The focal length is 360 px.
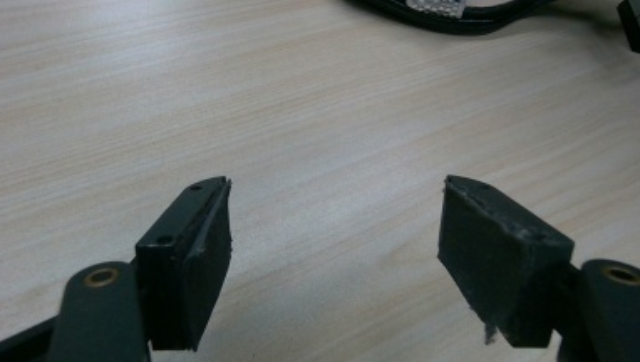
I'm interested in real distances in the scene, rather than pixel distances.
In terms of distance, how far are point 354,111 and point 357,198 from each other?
4.7 cm

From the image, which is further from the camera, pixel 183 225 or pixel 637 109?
pixel 637 109

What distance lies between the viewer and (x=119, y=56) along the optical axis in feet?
0.558

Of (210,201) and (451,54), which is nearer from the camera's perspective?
(210,201)

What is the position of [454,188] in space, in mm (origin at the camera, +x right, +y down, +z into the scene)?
(31, 2, 85)

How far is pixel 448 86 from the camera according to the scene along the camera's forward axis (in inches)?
7.65

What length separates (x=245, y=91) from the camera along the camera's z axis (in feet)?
0.559

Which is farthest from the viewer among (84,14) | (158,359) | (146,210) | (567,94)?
(567,94)

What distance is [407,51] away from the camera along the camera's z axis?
0.671 feet

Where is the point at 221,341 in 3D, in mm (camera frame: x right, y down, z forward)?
(-31, 51, 115)

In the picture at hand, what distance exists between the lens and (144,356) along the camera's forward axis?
0.162 feet

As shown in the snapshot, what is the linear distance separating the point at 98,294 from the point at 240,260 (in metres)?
0.071

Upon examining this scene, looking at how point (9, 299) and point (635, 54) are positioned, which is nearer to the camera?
point (9, 299)

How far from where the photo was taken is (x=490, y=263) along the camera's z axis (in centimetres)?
7.5

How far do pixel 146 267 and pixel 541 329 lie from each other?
74mm

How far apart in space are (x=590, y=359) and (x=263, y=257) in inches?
3.82

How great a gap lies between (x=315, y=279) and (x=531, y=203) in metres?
0.104

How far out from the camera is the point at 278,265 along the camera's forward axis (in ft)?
0.430

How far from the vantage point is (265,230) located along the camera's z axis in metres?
0.137

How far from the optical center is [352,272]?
0.440 feet

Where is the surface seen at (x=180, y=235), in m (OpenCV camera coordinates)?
(-0.026, 0.010, 0.067)

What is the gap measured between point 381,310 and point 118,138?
12.4cm

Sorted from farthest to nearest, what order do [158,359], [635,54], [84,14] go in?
1. [635,54]
2. [84,14]
3. [158,359]
